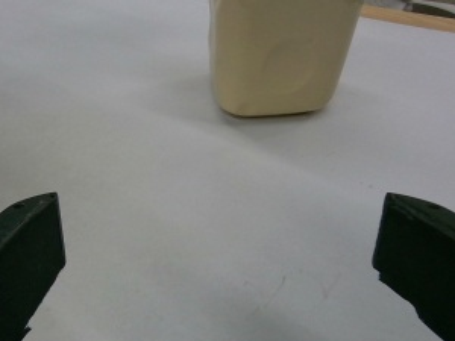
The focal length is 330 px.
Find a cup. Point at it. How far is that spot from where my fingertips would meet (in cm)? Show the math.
Where the fingertips would meet: pixel (213, 200), depth ≈ 11.2 cm
Cup: pixel (279, 58), depth ≈ 19.6 cm
Forward = object depth - fingertip depth = 19.6 - 11.2 = 8.4 cm
Right of the fingertips ≈ 4.6 cm
Down from the fingertips ≈ -8.0 cm
Distance = √(forward² + right² + down²) = √(8.4² + 4.6² + (-8.0)²) = 12.5 cm
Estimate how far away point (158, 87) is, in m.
0.269
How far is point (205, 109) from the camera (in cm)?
24.4
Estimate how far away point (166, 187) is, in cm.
19.3
